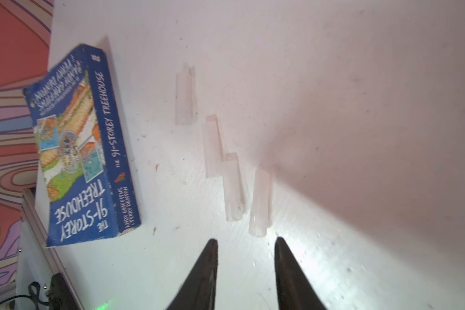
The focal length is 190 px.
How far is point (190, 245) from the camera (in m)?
0.174
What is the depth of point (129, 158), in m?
0.212
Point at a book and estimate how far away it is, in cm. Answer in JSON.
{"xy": [70, 101], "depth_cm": 21.6}
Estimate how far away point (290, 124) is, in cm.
12.3
